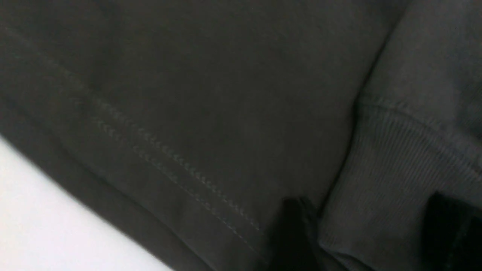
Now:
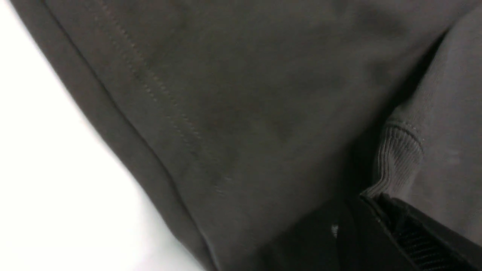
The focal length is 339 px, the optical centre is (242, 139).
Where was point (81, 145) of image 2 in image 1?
[67, 214]
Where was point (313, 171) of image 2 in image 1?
[348, 162]
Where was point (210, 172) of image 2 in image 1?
[220, 203]
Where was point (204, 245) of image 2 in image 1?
out of view
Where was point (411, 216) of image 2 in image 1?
on the gripper
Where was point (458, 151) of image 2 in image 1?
out of view
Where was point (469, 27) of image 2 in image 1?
out of view
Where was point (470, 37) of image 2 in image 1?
out of view
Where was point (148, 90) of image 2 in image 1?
[116, 128]
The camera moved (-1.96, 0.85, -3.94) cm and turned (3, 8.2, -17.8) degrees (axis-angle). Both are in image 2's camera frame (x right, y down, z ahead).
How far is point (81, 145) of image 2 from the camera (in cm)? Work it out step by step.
Match in image 1: (67, 214)
Lens distortion: small
Without the rotation = (67, 214) rotated by (-3, -8.2, 17.8) degrees = (-21, 169)
Parallax in x = -21 - 81 = -102 px
Pixels from centre = -21 - 242 = -263 px
Depth = (focal length · move right - pixels from centre · move ahead) / parallax = (339 · (-1.96) - (-263) · (-3.94)) / (-102) = (-664.44 - 1036.22) / (-102) = -1700.66 / (-102) = 16.7 cm
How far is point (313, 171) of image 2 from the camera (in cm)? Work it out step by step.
Match in image 1: (348, 162)
Lens distortion: small
Without the rotation = (348, 162) rotated by (-3, -8.2, 17.8) degrees = (284, 202)
Parallax in y = 202 - 171 = 31 px
Pixels from centre = 202 - 139 = 63 px
Depth = (focal length · move down - pixels from centre · move ahead) / parallax = (339 · 0.85 - 63 · (-3.94)) / 31 = (288.15 - (-248.22)) / 31 = 536.37 / 31 = 17.3 cm
